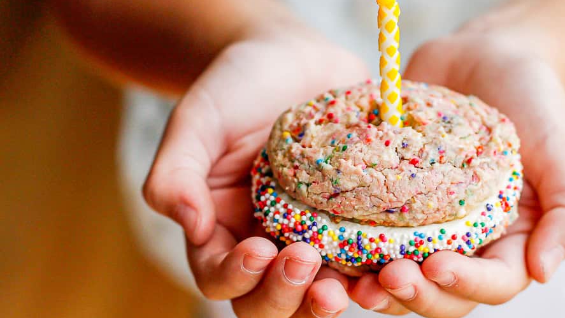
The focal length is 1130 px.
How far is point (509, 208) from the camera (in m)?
0.342
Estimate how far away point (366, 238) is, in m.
0.327
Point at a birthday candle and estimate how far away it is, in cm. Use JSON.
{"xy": [385, 36], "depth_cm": 32.7}
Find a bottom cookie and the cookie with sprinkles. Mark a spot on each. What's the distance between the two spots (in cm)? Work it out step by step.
Bottom cookie: at (378, 239), depth ~ 32.7 cm
Cookie with sprinkles: at (389, 177), depth ~ 32.8 cm
Difference across the image ~ 1.8 cm
Depth difference = 32.8 - 32.7 = 0.1 cm
Distance = sqrt(difference across the image**2 + depth difference**2) = sqrt(1.8**2 + 0.1**2) = 1.8 cm
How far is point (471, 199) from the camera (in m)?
0.334
